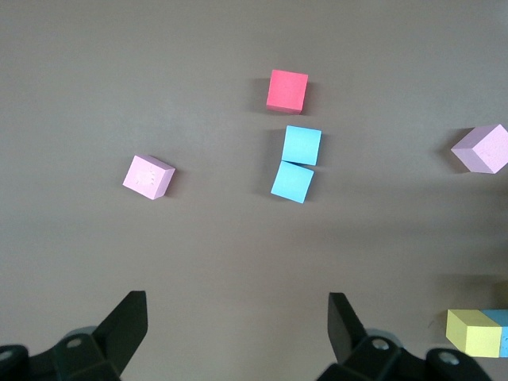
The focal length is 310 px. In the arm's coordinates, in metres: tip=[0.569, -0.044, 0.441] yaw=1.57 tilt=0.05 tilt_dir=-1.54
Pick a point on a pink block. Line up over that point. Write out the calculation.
Pink block: at (148, 176)
Spot straight below the gripper: (262, 204)
Gap right in the image ≈ -0.201 m
Gap up in the image ≈ 0.062 m
Image right, in the arm's axes = (cos(yaw), sin(yaw)) = (cos(1.57), sin(1.57)) = (0.001, 1.000)
Image up, in the arm's axes = (-sin(yaw), cos(yaw)) = (-1.000, 0.001)
Move = gap right * image right + gap up * image up = -0.201 * (0.001, 1.000) + 0.062 * (-1.000, 0.001) = (-0.062, -0.201) m
Target = tip + move = (0.569, -0.044) + (-0.062, -0.201) = (0.507, -0.245) m
Length of the move = sqrt((-0.062)^2 + (-0.201)^2) = 0.210 m
Lined up already (within 0.02 m)? 0.210 >= 0.02, so no
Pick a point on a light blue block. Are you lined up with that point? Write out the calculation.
Light blue block: at (300, 148)
Spot straight below the gripper: (262, 204)
Gap right in the image ≈ 0.070 m
Gap up in the image ≈ 0.104 m
Image right, in the arm's axes = (cos(yaw), sin(yaw)) = (cos(1.57), sin(1.57)) = (0.001, 1.000)
Image up, in the arm's axes = (-sin(yaw), cos(yaw)) = (-1.000, 0.001)
Move = gap right * image right + gap up * image up = 0.070 * (0.001, 1.000) + 0.104 * (-1.000, 0.001) = (-0.104, 0.070) m
Target = tip + move = (0.569, -0.044) + (-0.104, 0.070) = (0.465, 0.026) m
Length of the move = sqrt((-0.104)^2 + 0.070^2) = 0.125 m
Lined up (within 0.02 m)? 0.125 >= 0.02, so no
